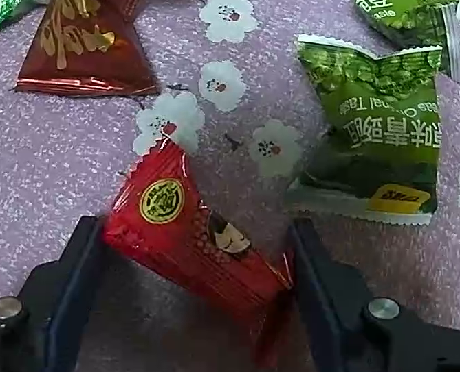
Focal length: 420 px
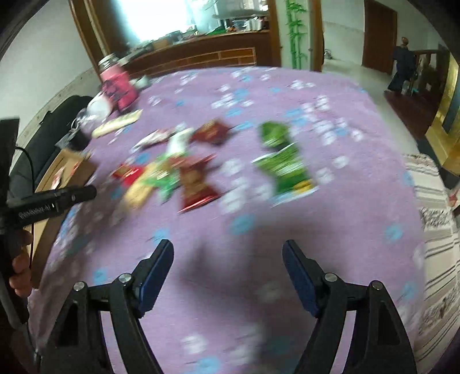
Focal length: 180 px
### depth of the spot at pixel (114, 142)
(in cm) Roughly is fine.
32

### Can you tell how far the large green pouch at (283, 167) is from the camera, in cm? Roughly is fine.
17

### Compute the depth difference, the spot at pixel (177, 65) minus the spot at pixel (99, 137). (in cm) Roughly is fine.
51

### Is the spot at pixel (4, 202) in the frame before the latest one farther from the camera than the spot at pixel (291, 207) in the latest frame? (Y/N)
N

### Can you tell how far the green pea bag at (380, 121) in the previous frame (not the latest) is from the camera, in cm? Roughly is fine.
11

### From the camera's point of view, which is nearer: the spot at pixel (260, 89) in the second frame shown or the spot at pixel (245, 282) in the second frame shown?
spot at pixel (245, 282) in the second frame shown

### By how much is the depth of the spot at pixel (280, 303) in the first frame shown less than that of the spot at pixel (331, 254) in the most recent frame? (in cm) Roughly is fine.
3

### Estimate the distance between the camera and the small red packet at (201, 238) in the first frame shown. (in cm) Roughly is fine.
11

